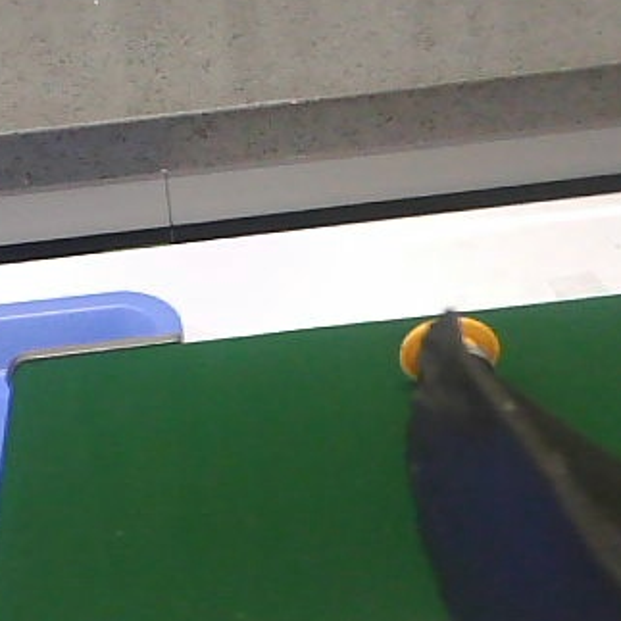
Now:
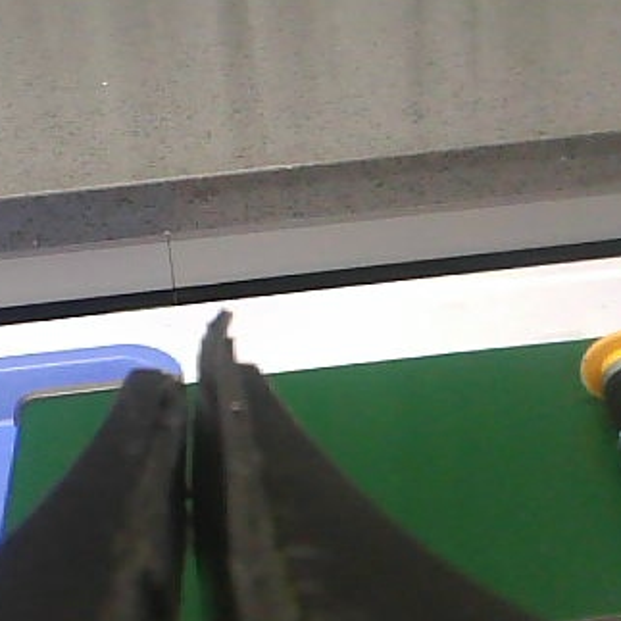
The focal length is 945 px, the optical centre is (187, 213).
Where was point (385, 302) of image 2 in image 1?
[391, 241]
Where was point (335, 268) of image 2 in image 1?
[339, 204]
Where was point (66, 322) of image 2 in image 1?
[61, 262]
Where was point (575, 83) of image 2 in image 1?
[598, 4]
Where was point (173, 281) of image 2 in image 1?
[172, 219]
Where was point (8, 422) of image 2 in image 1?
[4, 375]
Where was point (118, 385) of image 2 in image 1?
[110, 347]
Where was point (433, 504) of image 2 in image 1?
hidden
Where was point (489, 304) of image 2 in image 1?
[499, 243]
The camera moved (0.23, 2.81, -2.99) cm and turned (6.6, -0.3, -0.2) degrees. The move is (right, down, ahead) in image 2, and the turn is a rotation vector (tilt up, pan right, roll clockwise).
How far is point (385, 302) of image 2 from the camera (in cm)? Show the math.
Match in image 1: (391, 241)
Lens distortion: small
Without the rotation = (391, 241) rotated by (-6.6, 0.3, 0.2) degrees = (398, 352)
Disparity in y = 352 − 302 = 50 px
Pixels from centre = 352 − 213 = 139 px
Depth = (focal length × move down − pixels from centre × move ahead) / disparity = (945 × 2.81 − 139 × (-2.99)) / 50 = (2655.45 − (-415.61)) / 50 = 3071.06 / 50 = 61.4 cm
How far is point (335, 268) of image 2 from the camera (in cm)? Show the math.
Match in image 1: (339, 204)
Lens distortion: small
Without the rotation = (339, 204) rotated by (-6.6, 0.3, 0.2) degrees = (345, 314)
Disparity in y = 314 − 268 = 46 px
Pixels from centre = 314 − 213 = 101 px
Depth = (focal length × move down − pixels from centre × move ahead) / disparity = (945 × 2.81 − 101 × (-2.99)) / 46 = (2655.45 − (-301.99)) / 46 = 2957.44 / 46 = 64.3 cm
